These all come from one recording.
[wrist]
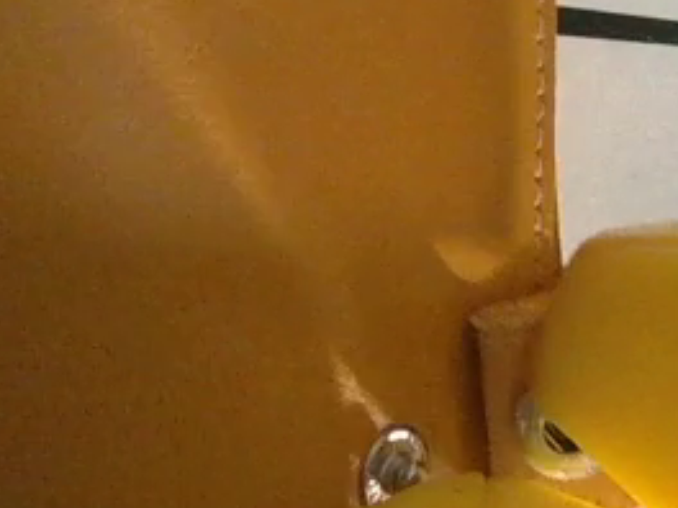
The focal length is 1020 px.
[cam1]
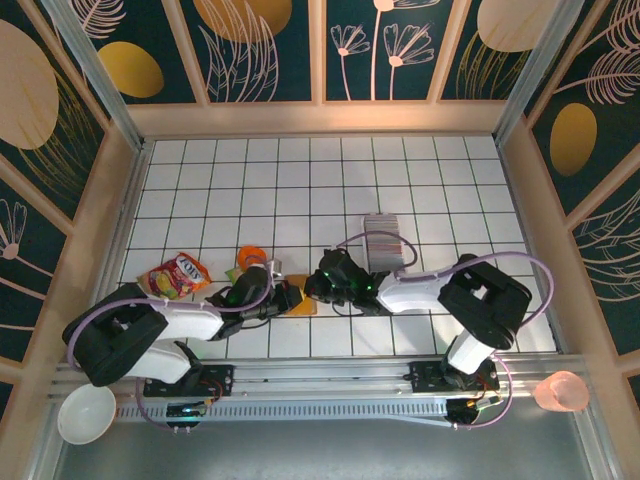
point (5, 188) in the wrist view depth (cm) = 6.8
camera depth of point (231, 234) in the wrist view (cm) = 7.8
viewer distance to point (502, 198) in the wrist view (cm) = 9.6
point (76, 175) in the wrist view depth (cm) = 7.0
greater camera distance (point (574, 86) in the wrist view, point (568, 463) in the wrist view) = point (574, 86) in the wrist view
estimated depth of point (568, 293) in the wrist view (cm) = 9.1
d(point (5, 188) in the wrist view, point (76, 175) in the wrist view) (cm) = 0.4
